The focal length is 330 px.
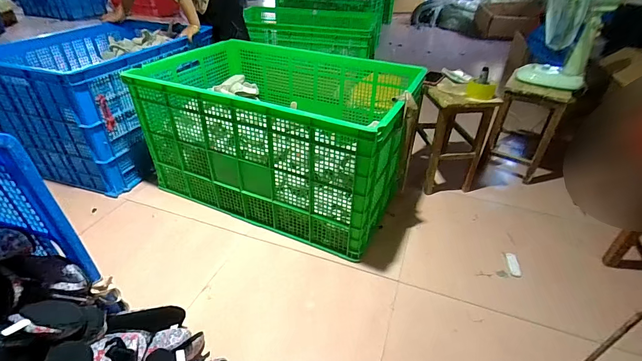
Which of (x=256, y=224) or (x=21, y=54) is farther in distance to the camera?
(x=21, y=54)

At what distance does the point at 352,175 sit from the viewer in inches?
40.48

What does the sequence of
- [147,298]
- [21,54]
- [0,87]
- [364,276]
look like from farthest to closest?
[21,54], [0,87], [364,276], [147,298]

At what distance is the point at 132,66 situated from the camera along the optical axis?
1419 mm

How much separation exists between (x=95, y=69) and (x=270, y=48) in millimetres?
848

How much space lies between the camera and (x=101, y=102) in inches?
53.13

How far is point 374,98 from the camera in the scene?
5.385 ft

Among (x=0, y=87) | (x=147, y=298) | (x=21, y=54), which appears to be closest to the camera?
(x=147, y=298)

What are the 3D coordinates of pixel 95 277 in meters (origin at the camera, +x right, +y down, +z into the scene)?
(-0.512, 0.221, 0.752)

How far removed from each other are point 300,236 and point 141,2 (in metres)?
1.882

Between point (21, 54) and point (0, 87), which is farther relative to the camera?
point (21, 54)

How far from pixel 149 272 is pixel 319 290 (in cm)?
56.6

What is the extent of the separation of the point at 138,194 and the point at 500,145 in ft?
7.182

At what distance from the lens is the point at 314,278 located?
1160mm

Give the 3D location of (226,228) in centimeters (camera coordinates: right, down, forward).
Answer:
(-38.6, 19.7, 134.5)

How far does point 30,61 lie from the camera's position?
162.9cm

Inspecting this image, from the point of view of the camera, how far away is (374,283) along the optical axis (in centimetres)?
113.0

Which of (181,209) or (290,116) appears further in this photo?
(181,209)

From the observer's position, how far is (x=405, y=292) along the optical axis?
1105 millimetres

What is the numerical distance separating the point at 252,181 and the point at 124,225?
54.7 cm

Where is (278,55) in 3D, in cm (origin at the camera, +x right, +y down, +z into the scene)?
(-23.0, -67.7, 178.7)

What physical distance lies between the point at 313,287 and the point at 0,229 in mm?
824

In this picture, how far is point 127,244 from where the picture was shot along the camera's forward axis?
1186 millimetres
